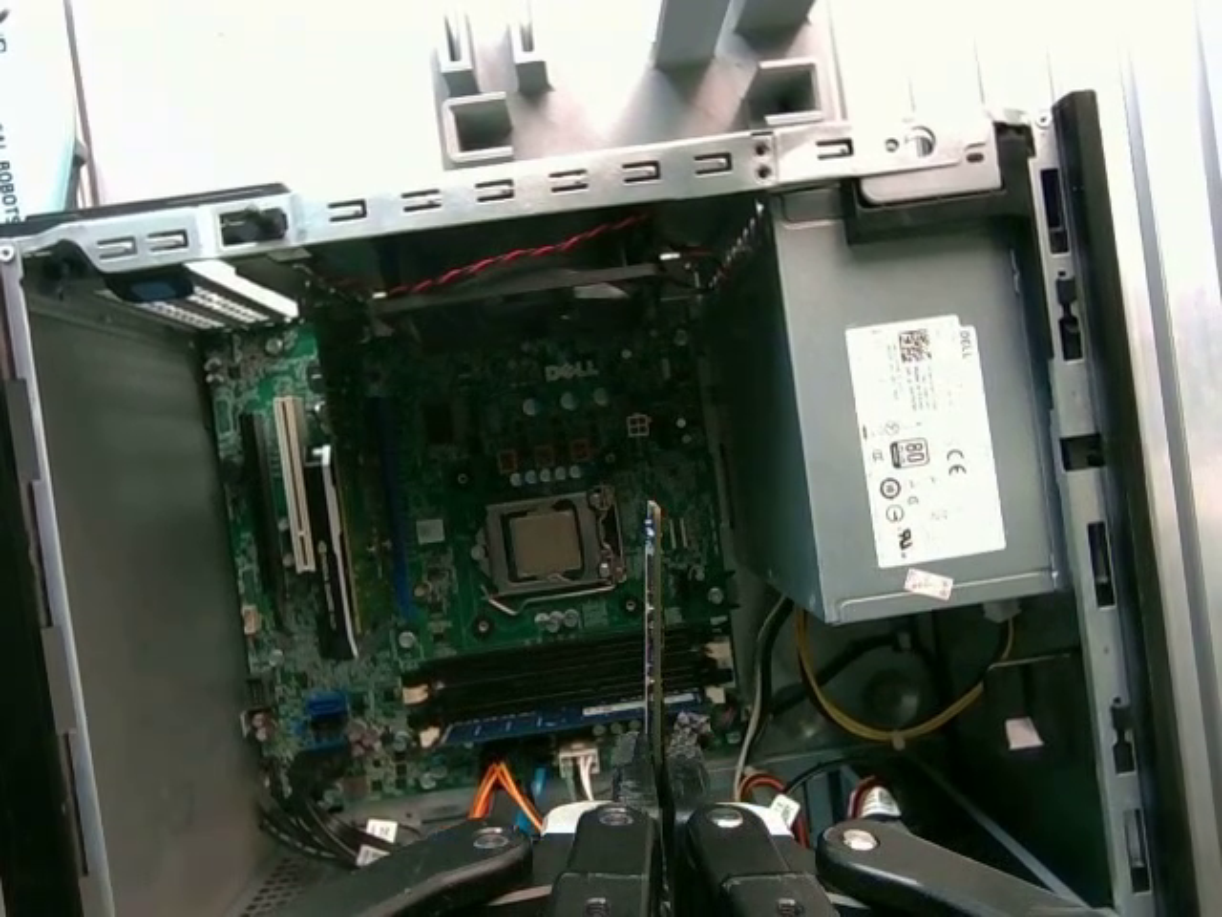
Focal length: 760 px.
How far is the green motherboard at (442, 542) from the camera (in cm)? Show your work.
True size: about 24.4 cm
Endpoints: (237, 567), (721, 509)
Size in pixels = sqrt((721 - 237)^2 + (567 - 509)^2) = 487 px
Depth = focal length * true size / size in pixels = 760 * 24.4 / 487 = 38.1 cm
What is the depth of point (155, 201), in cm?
24.2
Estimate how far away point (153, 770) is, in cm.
29.7
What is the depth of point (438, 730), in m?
0.363
